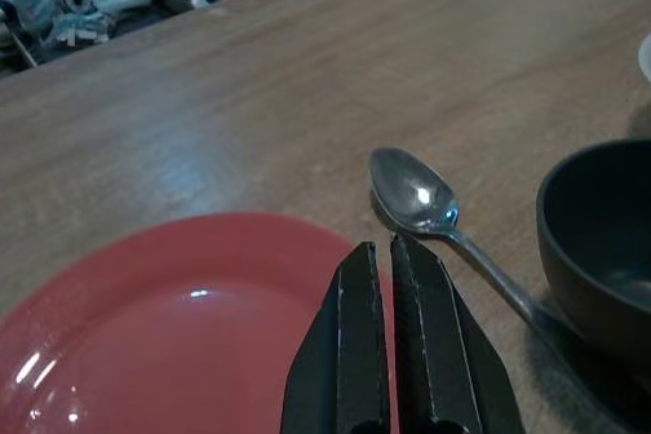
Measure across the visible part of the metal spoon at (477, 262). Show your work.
Actual size ≈ 18.6 cm
Edge pixels: (372, 153), (639, 430)
Apparent size = √((639 - 372)² + (430 - 153)²) = 385 px
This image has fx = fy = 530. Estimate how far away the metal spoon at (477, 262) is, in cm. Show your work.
Distance from the camera = focal length · actual size / apparent size = 530 · 18.6 / 385 = 25.6 cm
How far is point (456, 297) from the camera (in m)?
0.085
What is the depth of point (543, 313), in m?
0.218
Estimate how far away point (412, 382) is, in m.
0.072
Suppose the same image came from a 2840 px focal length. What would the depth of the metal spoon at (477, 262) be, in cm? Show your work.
Distance from the camera = focal length · actual size / apparent size = 2840 · 18.6 / 385 = 137.2 cm
